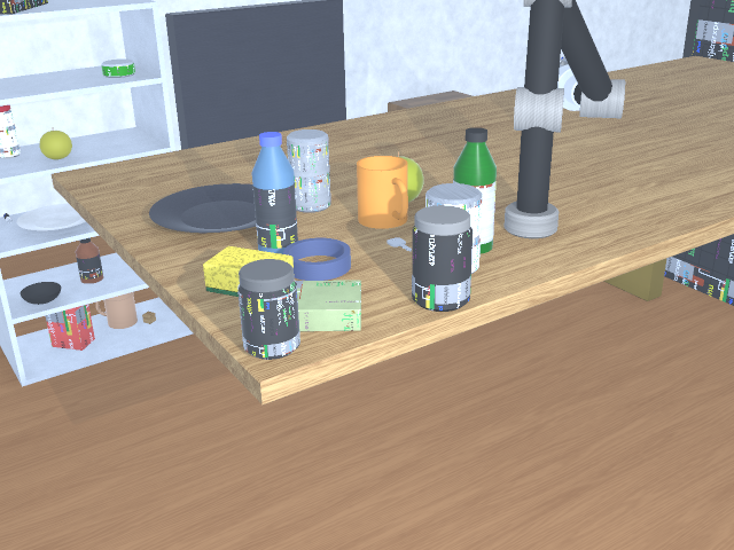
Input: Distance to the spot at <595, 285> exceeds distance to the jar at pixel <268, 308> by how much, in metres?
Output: About 1.840 metres
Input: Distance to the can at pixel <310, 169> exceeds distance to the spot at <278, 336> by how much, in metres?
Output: About 0.394 metres
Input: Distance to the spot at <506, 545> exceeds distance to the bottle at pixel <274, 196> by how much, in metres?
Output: About 0.531 metres
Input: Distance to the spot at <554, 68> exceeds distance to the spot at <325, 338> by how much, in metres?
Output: About 0.183 metres
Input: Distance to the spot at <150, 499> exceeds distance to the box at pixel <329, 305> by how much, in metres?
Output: About 0.838 metres
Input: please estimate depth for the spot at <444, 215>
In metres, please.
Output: About 0.971 metres
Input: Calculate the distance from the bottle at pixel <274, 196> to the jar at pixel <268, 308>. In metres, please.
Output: About 0.285 metres
